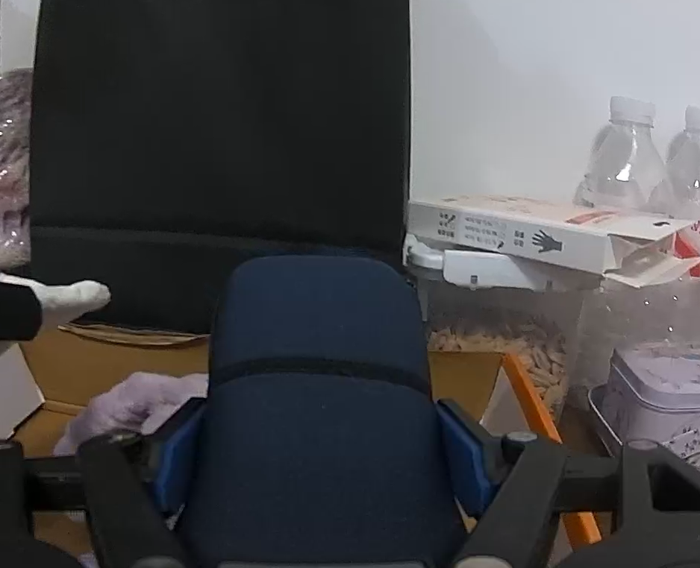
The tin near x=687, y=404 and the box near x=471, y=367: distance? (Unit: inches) 5.3
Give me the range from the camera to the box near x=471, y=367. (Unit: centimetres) 30.5
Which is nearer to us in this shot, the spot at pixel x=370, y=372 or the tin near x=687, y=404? spot at pixel x=370, y=372
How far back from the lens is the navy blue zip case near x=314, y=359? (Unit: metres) 0.132
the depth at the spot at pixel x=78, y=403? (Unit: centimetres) 33.9
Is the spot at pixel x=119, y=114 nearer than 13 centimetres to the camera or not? no
